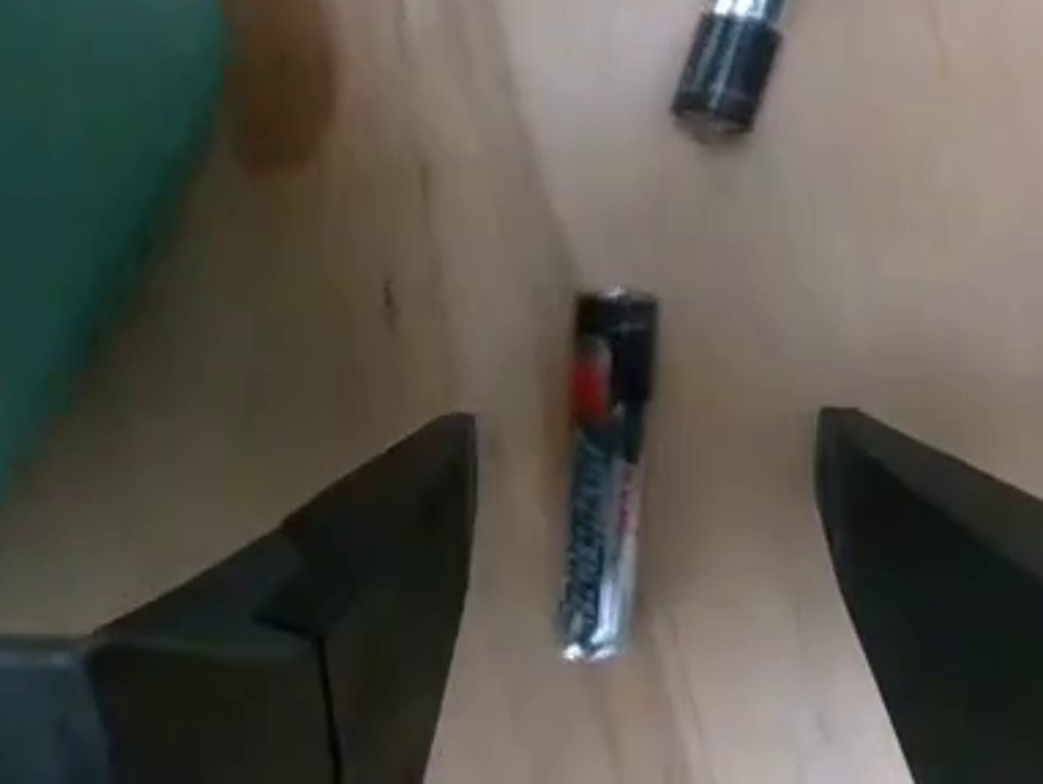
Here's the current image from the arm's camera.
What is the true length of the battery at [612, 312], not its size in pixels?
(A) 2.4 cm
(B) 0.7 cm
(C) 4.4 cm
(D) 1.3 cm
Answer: (C)
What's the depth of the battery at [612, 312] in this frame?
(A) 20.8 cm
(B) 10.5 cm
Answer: (B)
